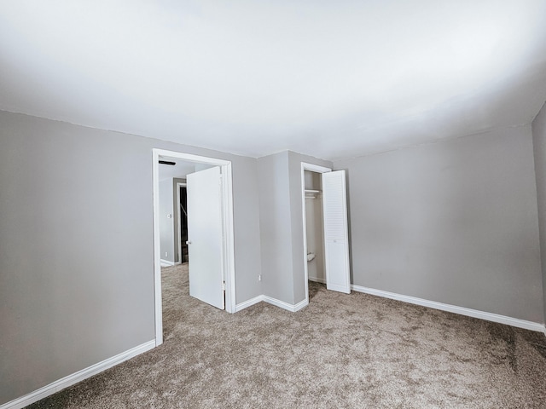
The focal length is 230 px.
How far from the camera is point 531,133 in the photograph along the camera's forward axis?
99.5 inches

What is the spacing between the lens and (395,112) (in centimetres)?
210

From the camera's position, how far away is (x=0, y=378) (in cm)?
169

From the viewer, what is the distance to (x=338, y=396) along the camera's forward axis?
1732mm

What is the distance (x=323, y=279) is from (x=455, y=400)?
8.99 ft

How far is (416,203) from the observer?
331cm

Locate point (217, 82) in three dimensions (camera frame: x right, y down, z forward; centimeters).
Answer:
(-36, -80, 154)

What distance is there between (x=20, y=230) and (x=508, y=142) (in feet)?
15.7

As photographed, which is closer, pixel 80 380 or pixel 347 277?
pixel 80 380

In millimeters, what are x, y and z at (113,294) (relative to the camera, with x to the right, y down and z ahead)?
(-1514, 856, 2234)

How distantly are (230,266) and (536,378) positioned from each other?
3034 millimetres

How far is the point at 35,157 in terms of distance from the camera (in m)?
1.90

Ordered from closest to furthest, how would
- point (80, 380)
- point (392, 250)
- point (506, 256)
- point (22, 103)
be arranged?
point (22, 103), point (80, 380), point (506, 256), point (392, 250)

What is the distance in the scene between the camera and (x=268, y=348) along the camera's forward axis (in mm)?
2346

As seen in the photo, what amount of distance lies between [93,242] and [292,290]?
2.32 meters

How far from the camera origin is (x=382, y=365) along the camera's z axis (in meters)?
2.05

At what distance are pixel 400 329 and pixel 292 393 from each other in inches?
61.0

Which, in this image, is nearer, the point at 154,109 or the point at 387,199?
the point at 154,109

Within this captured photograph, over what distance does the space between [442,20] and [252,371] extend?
266 cm

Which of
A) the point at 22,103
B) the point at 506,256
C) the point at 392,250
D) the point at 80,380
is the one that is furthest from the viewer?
the point at 392,250

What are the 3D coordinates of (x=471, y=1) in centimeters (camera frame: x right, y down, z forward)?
(83, -85, 99)

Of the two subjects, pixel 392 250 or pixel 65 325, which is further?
pixel 392 250

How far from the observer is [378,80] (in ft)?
5.19
